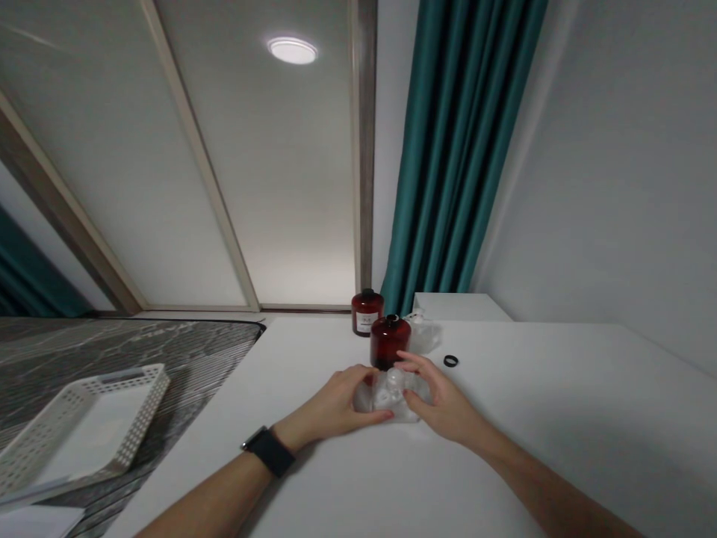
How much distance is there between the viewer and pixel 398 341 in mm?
407

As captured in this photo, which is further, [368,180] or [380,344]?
[368,180]

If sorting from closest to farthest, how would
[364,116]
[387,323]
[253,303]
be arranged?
1. [387,323]
2. [364,116]
3. [253,303]

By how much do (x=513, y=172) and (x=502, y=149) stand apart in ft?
0.944

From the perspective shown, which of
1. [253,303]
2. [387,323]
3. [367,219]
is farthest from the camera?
[253,303]

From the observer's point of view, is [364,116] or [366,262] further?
[366,262]

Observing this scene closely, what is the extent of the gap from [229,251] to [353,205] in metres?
0.879

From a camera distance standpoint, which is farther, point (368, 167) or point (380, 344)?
point (368, 167)

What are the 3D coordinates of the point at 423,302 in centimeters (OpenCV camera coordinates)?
(37.6, 25.6, 131.1)

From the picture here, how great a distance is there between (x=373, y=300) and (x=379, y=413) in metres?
0.259

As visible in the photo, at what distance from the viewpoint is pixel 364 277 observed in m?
1.487

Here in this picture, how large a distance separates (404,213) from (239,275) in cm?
128.8

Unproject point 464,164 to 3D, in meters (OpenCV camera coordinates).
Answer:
(0.439, -0.572, 0.942)

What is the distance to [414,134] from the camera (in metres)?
0.903

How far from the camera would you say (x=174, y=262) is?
174.9cm

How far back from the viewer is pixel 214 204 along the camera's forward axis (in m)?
1.395

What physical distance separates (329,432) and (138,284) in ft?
7.754

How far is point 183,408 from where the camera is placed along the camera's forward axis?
592 millimetres

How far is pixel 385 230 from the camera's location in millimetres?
1225

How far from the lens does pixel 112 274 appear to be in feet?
6.111

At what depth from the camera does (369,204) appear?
1.206 metres

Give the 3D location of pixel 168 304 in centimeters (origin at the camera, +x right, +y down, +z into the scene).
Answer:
(-158.2, 39.6, 211.3)

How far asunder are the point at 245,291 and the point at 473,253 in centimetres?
162.7
